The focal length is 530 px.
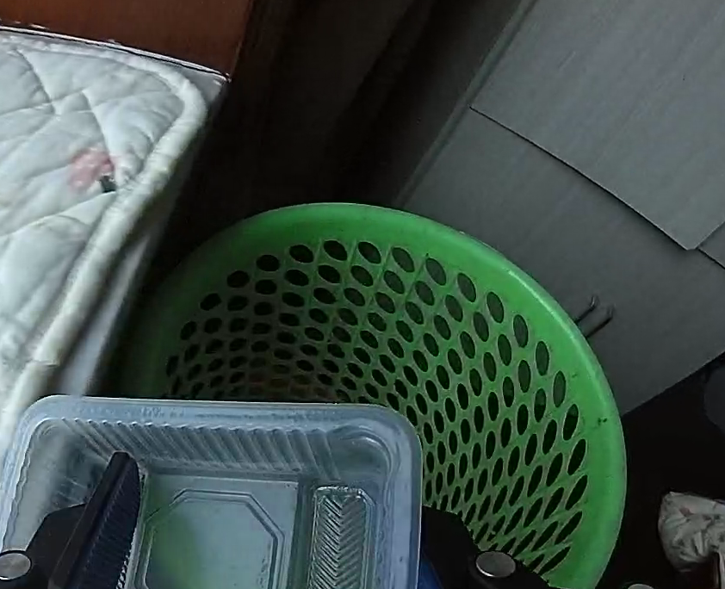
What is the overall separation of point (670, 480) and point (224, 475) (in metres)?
0.997

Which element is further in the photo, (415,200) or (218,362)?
(415,200)

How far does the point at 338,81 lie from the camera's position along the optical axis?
23.78 inches

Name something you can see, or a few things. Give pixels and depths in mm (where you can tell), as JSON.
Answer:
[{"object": "green perforated waste basket", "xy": [423, 339], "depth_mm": 386}, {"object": "clear plastic food tray", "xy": [241, 556]}]

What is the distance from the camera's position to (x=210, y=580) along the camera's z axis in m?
0.110

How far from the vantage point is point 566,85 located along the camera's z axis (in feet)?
1.544

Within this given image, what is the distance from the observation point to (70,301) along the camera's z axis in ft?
0.510

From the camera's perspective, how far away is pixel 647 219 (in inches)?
22.85

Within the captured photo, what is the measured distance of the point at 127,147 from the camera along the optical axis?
0.199m

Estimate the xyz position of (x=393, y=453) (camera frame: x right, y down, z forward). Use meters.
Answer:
(0.007, 0.033, 0.110)

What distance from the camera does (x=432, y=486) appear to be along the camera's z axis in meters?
0.428

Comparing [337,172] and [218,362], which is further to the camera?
[337,172]

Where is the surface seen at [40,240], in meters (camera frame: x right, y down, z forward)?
(-0.112, -0.021, 0.161)

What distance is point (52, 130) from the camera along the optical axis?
7.53 inches

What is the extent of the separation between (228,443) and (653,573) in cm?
78.0

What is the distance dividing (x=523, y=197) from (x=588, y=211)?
0.283 feet

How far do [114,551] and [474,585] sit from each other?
0.066m

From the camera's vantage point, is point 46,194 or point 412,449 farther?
point 46,194
